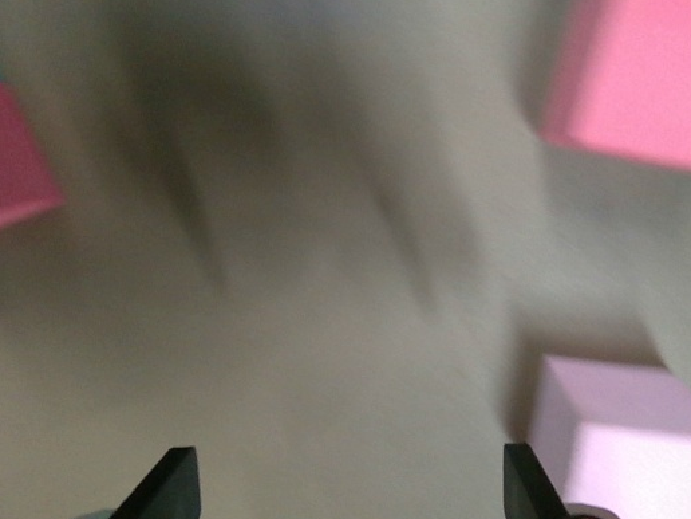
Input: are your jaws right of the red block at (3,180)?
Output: yes
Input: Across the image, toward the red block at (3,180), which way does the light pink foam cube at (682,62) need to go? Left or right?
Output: left
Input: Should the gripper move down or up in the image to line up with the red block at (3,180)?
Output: up
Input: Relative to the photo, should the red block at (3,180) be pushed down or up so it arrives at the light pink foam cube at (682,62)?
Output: up
